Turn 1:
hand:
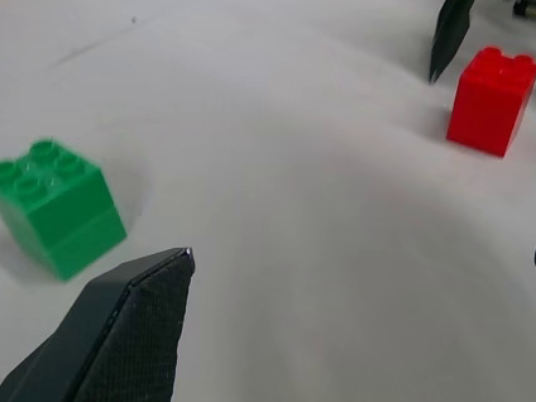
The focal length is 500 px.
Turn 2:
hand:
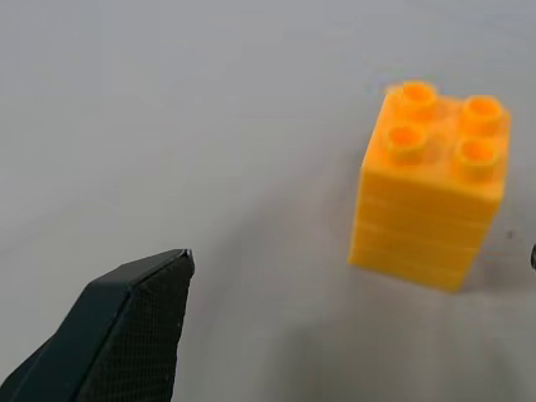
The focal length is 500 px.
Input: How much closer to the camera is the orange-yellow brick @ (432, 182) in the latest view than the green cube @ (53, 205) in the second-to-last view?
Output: 59 millimeters
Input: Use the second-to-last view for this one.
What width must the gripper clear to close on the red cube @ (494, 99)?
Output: 33 millimeters
